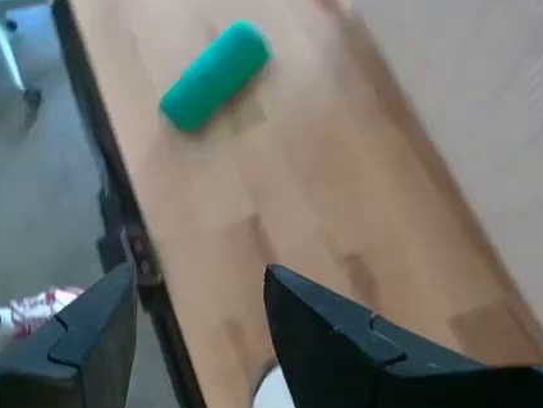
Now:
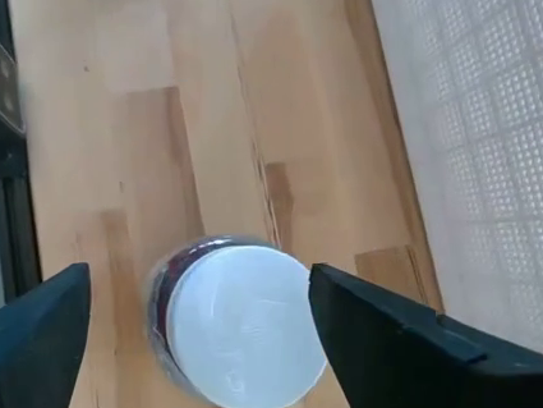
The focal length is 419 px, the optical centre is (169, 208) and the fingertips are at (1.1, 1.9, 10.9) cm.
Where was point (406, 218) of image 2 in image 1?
[495, 277]
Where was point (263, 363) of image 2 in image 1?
out of view
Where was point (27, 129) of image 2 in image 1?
[162, 275]
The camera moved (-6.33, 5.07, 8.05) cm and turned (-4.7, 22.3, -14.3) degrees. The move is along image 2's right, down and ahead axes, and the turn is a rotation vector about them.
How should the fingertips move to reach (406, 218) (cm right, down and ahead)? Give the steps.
Same point in image 1: (495, 277)
Lens distortion: small
With the camera's turn undone = (495, 277) rotated by (4.7, -22.3, 14.3) degrees = (268, 279)
Shift in x = 268 - 406 = -138 px
Pixels from centre = 268 - 169 = 99 px
Depth = (focal length * move right - pixels from centre * move ahead) / shift = (419 * (-6.33) - 99 * 8.05) / (-138) = (-2652.27 - 796.95) / (-138) = -3449.22 / (-138) = 25.0 cm
Right of the camera: about 14.3 cm
Down from the camera: about 0.6 cm
From the fingertips = (right, down, depth) - fingertips = (14.3, 0.6, 25.0) - (1.1, 1.9, 10.9) = (13.2, -1.3, 14.1) cm
Between the fingers? no
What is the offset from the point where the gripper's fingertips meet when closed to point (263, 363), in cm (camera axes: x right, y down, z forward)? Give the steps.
Same point in image 1: out of view, so can't triangulate
Depth: about 12.8 cm
Right of the camera = (x - centre x) * depth / focal length = (263 - 169) * 12.8 / 419 = 2.9 cm
Down from the camera = (y - centre y) * depth / focal length = (363 - 208) * 12.8 / 419 = 4.7 cm
From the fingertips = (right, down, depth) - fingertips = (2.9, 4.7, 12.8) - (1.1, 1.9, 10.9) = (1.8, 2.8, 1.9) cm
Between the fingers? no
